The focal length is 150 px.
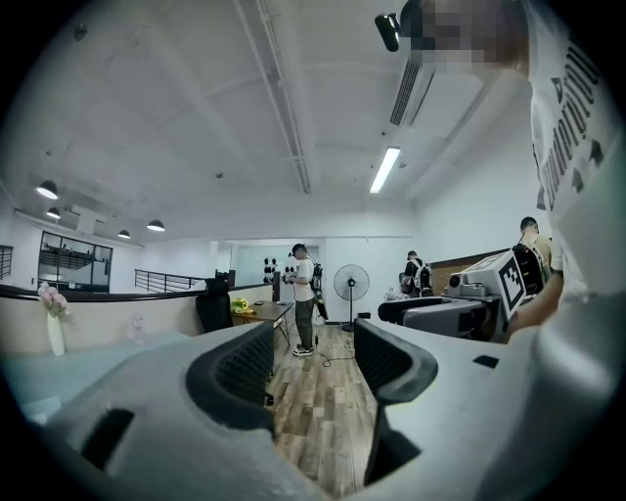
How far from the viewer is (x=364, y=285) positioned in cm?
309.9

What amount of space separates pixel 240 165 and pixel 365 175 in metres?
2.83

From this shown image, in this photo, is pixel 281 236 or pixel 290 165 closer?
pixel 290 165

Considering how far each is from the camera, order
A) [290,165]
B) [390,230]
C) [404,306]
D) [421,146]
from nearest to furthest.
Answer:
[404,306]
[421,146]
[290,165]
[390,230]

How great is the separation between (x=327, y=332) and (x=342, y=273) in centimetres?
134.0

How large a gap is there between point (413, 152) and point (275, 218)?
3.31 meters

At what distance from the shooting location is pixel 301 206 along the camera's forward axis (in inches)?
143.36

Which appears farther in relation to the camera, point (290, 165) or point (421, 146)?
point (290, 165)

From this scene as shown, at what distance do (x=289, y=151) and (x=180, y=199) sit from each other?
3.90 m

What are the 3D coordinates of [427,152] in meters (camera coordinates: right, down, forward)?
(2.042, -1.700, 1.927)

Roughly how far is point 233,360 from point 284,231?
361.8 cm

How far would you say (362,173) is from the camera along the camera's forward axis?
9.901 ft

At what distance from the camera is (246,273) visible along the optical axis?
5.30 m

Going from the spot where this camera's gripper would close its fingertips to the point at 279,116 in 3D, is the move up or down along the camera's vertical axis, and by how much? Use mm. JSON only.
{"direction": "up", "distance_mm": 1893}

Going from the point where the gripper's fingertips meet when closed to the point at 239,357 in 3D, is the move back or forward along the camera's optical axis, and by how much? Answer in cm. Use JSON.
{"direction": "back", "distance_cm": 4.0}

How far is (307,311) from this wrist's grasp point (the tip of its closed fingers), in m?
2.24

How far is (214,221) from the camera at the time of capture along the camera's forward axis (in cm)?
378.0

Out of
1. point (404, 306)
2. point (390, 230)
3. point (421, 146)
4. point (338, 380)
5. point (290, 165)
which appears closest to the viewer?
point (404, 306)

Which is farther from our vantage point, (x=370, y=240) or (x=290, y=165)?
(x=370, y=240)

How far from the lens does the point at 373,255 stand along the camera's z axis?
3363 mm

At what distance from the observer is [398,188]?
3181 millimetres

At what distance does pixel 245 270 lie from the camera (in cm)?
532.7

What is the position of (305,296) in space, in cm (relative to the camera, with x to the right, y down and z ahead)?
(-9.9, 73.4, 214.8)

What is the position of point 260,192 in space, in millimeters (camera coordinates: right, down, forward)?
(-1413, -1536, 3777)

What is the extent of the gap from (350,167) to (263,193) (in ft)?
7.66

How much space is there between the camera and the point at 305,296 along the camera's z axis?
215.0cm

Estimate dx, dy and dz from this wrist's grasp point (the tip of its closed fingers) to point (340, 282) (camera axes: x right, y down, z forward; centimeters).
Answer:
(62.7, 70.5, 307.9)
